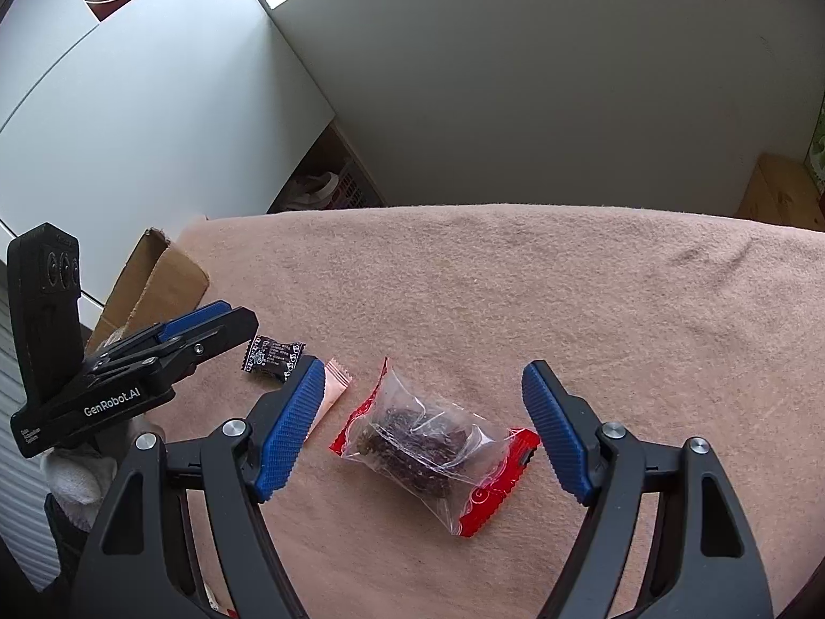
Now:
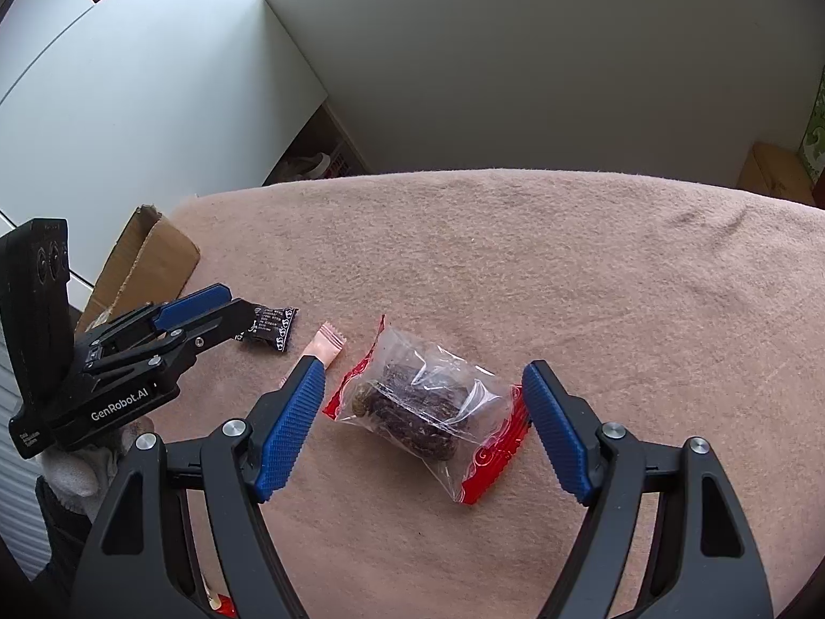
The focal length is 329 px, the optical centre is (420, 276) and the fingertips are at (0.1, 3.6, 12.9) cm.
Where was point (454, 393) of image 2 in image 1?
[451, 439]
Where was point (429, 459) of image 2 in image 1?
[428, 497]
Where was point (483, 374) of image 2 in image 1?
[480, 420]
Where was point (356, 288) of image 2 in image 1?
[361, 327]
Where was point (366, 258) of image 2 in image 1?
[371, 296]
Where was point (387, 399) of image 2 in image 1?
[388, 443]
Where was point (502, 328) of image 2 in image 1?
[502, 371]
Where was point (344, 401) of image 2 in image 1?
[349, 439]
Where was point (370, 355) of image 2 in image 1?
[374, 396]
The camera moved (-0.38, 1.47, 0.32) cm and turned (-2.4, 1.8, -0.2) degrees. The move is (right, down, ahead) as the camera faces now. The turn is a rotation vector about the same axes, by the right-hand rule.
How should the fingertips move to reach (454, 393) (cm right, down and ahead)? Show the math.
In image 1: (451, 439)
Lens distortion: too large to triangulate
Depth by eye ≈ 11.8 cm
Right of the camera ≈ 1.3 cm
Down from the camera ≈ 4.4 cm
From the fingertips = (right, down, depth) − fingertips = (1.3, 4.4, 11.8) − (0.1, 3.6, 12.9) = (1.2, 0.8, -1.1) cm
Is that point where the fingertips would close? yes
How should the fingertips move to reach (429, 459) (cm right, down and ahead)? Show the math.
In image 1: (428, 497)
Lens distortion: too large to triangulate
Depth by eye ≈ 11.2 cm
Right of the camera ≈ 0.3 cm
Down from the camera ≈ 7.0 cm
From the fingertips = (right, down, depth) − fingertips = (0.3, 7.0, 11.2) − (0.1, 3.6, 12.9) = (0.2, 3.4, -1.7) cm
Is that point where the fingertips would close? no
